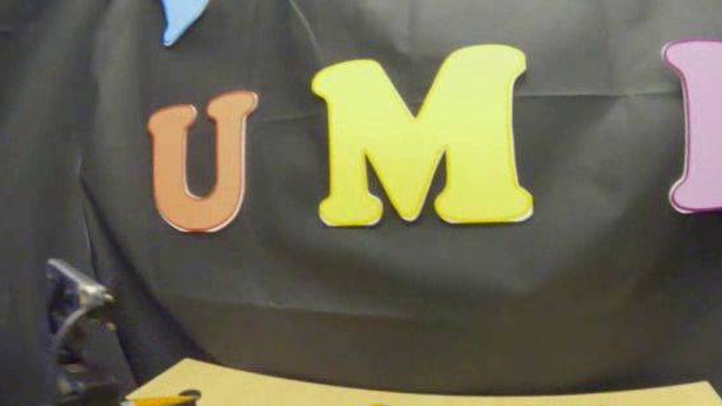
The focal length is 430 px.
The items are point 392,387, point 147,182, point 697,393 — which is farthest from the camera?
point 147,182

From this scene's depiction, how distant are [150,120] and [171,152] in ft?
0.45

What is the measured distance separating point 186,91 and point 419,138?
586 millimetres

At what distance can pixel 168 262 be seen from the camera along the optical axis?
0.90m

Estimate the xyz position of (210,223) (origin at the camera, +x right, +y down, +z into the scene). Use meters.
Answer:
(-0.326, 0.042, 0.850)

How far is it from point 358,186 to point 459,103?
0.754 ft

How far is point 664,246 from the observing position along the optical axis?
526 mm

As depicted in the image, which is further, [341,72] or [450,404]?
[341,72]

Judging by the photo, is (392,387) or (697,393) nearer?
(697,393)

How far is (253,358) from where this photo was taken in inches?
32.76

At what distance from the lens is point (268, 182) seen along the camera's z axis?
791 mm

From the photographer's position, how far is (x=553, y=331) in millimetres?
603

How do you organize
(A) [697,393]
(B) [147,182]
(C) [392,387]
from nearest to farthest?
(A) [697,393] → (C) [392,387] → (B) [147,182]

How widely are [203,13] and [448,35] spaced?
24.36 inches

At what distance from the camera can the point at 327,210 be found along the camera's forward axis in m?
0.74

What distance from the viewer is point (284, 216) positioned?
0.78m

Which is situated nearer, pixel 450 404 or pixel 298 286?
pixel 450 404

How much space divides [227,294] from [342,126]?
17.74 inches

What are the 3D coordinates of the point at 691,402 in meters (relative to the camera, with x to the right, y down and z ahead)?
(0.508, 0.377, 0.443)

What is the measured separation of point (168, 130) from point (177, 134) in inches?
1.51

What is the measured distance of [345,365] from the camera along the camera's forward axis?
751 mm

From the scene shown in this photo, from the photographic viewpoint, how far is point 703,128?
0.49 meters

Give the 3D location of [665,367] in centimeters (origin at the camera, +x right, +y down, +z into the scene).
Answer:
(51.5, 33.6, 53.6)
